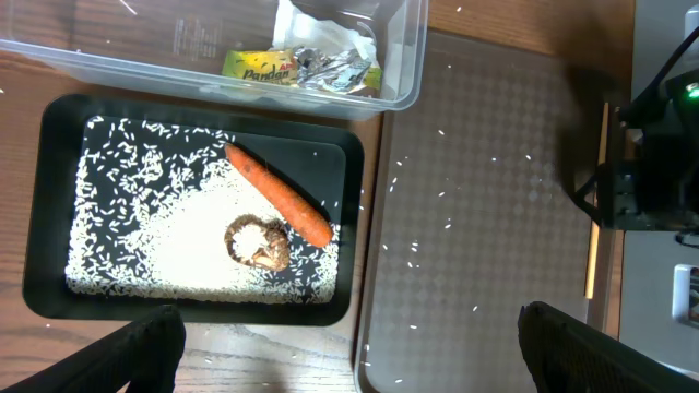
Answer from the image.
What distance separates the shallow black rectangular tray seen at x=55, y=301 from the camera in cm? -> 31.6 centimetres
Which way must you shift to be aligned with the shallow black rectangular tray: left or right? -> left
